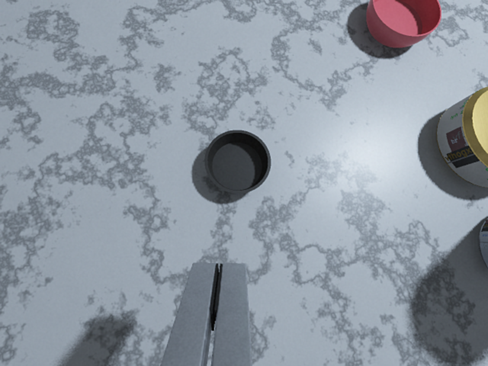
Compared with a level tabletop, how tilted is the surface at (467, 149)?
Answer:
89 degrees
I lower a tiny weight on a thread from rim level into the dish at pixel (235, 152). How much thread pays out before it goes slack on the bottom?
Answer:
14 mm
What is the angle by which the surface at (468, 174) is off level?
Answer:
90 degrees
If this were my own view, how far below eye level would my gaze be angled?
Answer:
76 degrees
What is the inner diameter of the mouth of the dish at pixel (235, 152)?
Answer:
48 mm
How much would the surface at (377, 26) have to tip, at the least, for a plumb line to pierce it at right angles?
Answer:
83 degrees
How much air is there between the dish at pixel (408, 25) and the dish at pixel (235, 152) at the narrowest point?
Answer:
162 mm
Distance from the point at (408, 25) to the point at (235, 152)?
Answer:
224 mm
